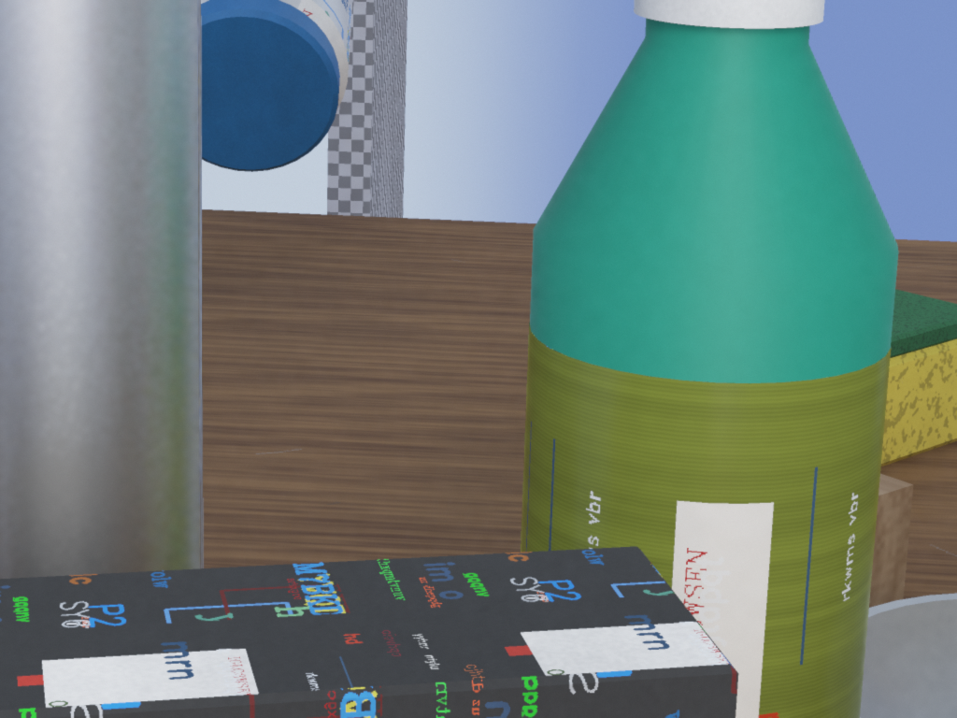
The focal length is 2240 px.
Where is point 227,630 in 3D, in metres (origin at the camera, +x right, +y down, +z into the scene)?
(-0.027, 0.030, 0.246)

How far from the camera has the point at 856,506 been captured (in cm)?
36.0

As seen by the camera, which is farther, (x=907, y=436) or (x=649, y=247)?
(x=907, y=436)

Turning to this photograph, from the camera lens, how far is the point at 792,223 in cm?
34.1

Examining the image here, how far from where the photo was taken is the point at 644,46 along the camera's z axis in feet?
1.17

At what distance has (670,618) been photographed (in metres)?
0.25

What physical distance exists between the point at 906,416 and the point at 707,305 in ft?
0.92

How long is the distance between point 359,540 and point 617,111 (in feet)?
0.69

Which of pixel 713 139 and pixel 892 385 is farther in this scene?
pixel 892 385

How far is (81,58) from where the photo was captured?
0.984ft

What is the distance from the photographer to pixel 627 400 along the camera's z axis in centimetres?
34.7

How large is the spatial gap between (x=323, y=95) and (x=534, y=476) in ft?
1.39

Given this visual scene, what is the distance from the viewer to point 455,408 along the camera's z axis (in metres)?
0.65

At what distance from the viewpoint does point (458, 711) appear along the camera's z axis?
23.5 centimetres

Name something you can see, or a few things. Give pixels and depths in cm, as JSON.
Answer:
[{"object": "jar", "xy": [270, 78], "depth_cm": 76.9}]

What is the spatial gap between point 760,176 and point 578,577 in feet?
0.33

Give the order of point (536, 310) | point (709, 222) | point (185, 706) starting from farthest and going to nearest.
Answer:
1. point (536, 310)
2. point (709, 222)
3. point (185, 706)

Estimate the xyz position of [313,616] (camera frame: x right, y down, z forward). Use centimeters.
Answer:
(-1.8, 2.9, 25.0)
